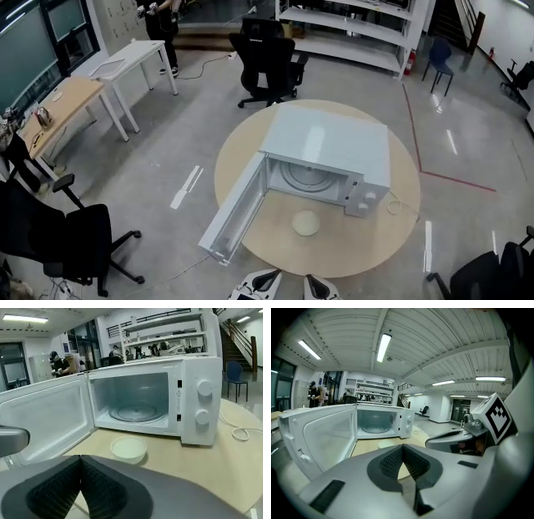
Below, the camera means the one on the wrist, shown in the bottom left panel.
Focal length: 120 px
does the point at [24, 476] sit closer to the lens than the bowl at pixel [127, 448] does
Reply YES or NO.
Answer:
YES
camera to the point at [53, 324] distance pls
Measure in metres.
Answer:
3.025 m
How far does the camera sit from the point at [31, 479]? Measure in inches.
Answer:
2.1 in
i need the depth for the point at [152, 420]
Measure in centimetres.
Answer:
49.3 cm
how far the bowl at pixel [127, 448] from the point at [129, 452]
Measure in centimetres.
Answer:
1.2 cm
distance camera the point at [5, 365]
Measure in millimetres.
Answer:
2452 mm
